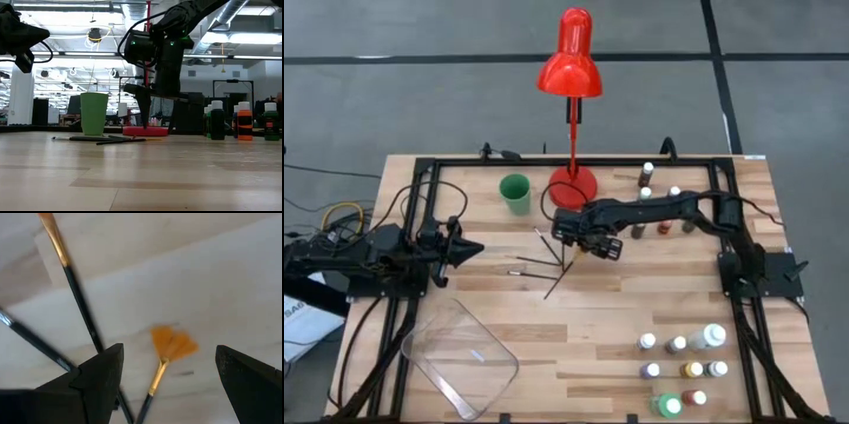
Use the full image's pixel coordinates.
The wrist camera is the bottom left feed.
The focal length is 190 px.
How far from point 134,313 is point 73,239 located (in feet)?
0.203

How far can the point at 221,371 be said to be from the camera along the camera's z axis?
95mm

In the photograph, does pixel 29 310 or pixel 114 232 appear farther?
pixel 29 310

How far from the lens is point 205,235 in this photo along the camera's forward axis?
4.14 inches

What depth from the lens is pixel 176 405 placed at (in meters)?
0.143

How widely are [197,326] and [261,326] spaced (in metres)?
0.038

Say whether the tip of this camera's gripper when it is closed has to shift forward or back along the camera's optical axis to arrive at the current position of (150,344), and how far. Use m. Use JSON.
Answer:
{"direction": "forward", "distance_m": 0.026}

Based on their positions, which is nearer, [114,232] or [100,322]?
[114,232]

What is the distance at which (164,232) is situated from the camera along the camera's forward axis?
110 millimetres

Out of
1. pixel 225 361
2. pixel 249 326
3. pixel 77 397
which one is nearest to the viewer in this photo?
pixel 77 397

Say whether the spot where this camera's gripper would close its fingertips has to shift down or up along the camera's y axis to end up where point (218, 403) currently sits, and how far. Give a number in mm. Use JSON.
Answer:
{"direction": "down", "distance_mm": 43}

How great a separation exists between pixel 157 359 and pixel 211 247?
8.1 centimetres

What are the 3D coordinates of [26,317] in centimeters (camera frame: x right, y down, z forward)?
(-9.0, -0.1, 15.5)

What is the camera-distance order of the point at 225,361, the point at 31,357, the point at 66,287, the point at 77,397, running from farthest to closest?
1. the point at 31,357
2. the point at 66,287
3. the point at 225,361
4. the point at 77,397

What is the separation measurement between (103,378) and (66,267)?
8.8cm

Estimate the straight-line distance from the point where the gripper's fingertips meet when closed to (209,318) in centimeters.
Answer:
3.4

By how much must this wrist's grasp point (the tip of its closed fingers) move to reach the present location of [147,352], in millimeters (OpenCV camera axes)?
(-13, 6, 28)

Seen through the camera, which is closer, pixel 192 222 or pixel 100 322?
pixel 192 222

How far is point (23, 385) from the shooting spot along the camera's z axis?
18.0cm

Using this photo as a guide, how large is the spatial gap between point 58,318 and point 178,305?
0.091m

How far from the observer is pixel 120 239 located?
11.8cm

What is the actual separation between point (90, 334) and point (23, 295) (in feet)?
0.194

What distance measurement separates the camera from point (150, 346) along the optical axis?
13.4cm

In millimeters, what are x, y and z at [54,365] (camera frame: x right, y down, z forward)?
(-71, 39, 162)

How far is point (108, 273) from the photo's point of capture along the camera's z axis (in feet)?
0.415

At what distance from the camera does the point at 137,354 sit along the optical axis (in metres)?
0.139

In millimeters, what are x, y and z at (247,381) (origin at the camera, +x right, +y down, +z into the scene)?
(42, 26, 73)
